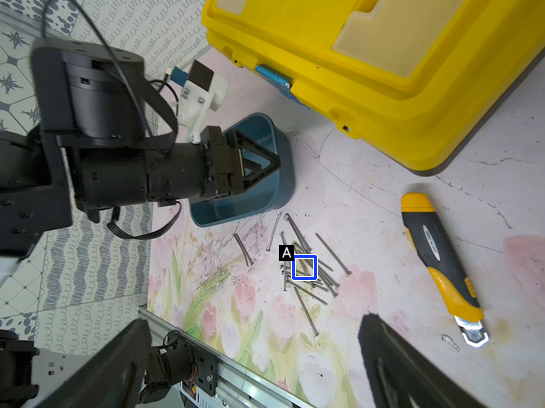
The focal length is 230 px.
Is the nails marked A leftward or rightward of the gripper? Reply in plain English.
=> I'm going with right.
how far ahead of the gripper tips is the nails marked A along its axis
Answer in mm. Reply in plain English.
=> About 229mm, forward only.
